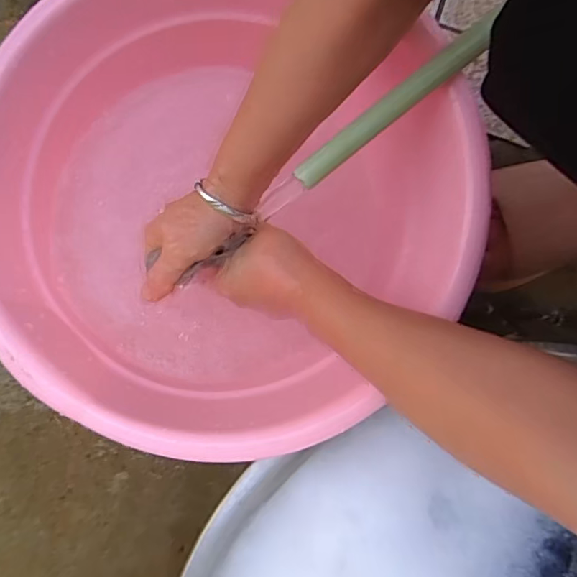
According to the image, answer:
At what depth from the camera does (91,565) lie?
1.573ft

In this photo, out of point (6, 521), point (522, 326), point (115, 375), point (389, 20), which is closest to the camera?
point (389, 20)

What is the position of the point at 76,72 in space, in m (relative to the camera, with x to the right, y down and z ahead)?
(-0.192, -0.195, 0.392)

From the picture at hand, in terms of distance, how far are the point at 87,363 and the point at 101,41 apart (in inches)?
11.03

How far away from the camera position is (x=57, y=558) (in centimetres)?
47.6

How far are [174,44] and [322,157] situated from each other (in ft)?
0.690

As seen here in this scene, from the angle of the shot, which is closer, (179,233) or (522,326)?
(179,233)

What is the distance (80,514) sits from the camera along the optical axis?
483mm

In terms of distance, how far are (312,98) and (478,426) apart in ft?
0.714

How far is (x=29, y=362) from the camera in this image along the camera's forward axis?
325 millimetres

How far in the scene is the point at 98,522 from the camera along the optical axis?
485 mm

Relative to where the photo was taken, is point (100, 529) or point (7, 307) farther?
point (100, 529)

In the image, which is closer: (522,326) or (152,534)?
(152,534)

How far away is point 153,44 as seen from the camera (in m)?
0.421

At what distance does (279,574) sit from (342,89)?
0.340 metres

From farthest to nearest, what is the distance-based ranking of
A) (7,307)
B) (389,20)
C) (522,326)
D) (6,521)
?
(522,326) > (6,521) > (7,307) > (389,20)

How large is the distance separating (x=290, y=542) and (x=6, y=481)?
313mm

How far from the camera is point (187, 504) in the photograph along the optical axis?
1.664ft

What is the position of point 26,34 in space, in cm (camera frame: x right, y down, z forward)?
(-20.7, -20.0, 33.3)

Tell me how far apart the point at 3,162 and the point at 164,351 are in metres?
0.218

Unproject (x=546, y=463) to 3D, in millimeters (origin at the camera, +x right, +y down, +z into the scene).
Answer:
(109, 75, 244)

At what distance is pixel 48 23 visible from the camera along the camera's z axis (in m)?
0.340

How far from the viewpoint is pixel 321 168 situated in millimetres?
346
